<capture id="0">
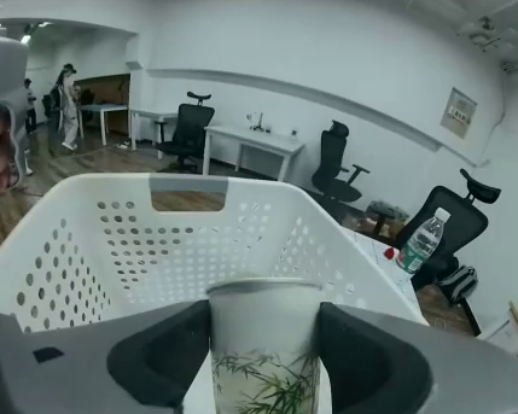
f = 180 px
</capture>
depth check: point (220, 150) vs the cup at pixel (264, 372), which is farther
Point (220, 150).
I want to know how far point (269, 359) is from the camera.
68 mm.
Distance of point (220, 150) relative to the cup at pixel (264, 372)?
3146 mm.
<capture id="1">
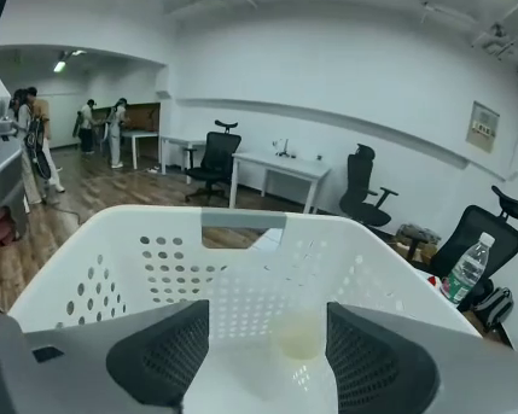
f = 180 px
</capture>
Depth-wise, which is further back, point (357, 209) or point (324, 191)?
Point (324, 191).
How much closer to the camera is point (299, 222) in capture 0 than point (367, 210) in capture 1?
1738 mm.
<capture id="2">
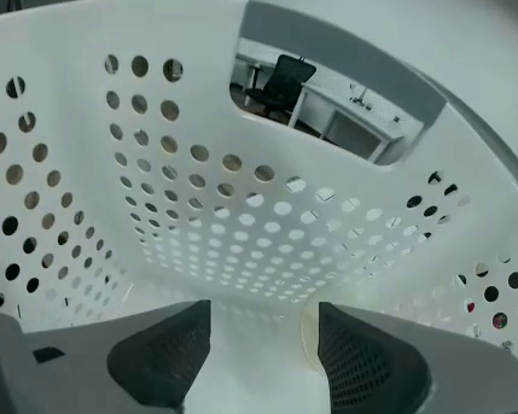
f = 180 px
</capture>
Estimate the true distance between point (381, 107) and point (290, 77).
1196 mm.
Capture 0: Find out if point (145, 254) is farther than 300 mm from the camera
No.
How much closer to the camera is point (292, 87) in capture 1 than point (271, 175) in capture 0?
609 mm.
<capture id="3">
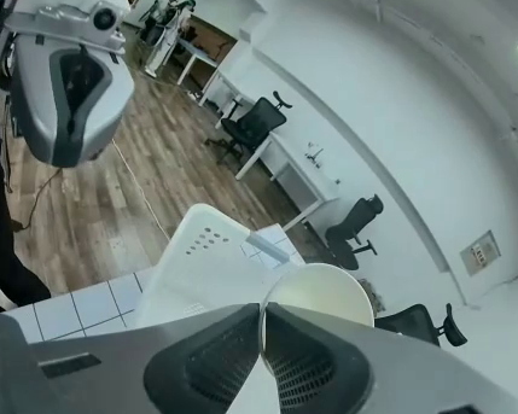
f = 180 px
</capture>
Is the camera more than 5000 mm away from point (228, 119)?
No.
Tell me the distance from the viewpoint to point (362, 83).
2061 mm.
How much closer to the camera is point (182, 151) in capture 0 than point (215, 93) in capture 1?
692 mm.
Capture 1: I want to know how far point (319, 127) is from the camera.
2350 mm.
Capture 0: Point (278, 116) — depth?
2437 mm.
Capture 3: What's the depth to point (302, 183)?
2856 mm.
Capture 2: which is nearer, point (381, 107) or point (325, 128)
Point (381, 107).
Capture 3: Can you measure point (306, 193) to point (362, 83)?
1833 mm.
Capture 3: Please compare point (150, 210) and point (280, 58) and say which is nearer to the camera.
Point (150, 210).
